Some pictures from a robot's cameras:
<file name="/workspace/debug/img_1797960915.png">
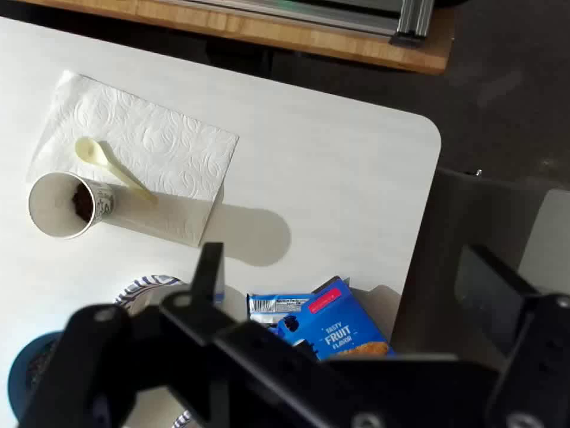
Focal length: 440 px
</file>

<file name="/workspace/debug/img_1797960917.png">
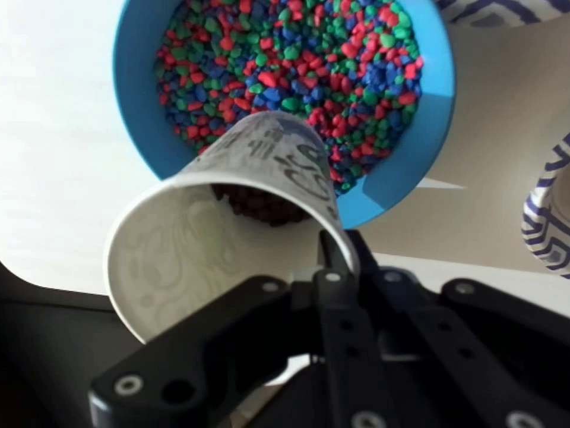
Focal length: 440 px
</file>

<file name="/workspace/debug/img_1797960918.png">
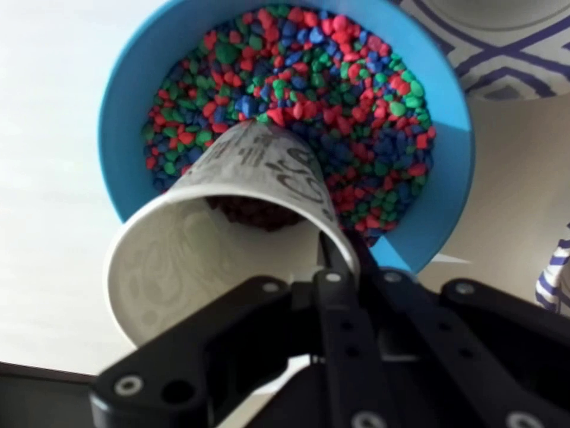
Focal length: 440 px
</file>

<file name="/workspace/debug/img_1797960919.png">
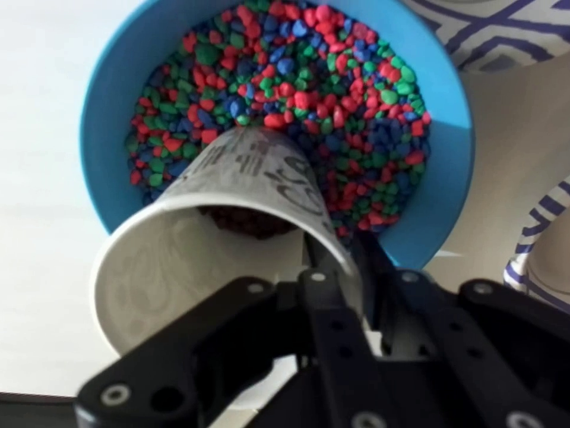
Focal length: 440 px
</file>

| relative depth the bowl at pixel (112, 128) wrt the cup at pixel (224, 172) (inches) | 2.2 |
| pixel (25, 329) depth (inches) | 13.9 |
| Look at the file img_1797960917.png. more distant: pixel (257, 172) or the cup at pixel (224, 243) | cup at pixel (224, 243) |
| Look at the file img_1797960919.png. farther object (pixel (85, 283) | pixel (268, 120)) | pixel (85, 283) |
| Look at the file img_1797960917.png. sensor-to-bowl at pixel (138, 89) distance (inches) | 9.4 |
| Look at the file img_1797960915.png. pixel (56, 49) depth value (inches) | 25.0 |
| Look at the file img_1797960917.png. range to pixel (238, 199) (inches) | 9.6 |
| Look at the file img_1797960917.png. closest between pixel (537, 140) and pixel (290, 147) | pixel (290, 147) |
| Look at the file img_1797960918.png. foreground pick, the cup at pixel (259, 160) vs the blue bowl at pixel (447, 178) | cup |
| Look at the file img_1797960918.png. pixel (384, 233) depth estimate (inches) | 9.4 |
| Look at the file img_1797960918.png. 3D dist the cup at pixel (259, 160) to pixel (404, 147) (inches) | 3.1 |
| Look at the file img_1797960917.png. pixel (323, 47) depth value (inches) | 9.1 |
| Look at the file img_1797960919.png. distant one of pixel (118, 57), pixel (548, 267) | pixel (548, 267) |
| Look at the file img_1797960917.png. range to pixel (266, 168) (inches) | 5.8 |
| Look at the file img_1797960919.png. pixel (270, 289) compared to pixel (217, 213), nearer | pixel (270, 289) |
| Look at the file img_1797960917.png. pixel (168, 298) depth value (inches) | 7.1 |
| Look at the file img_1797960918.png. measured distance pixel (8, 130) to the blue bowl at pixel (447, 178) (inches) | 10.9 |
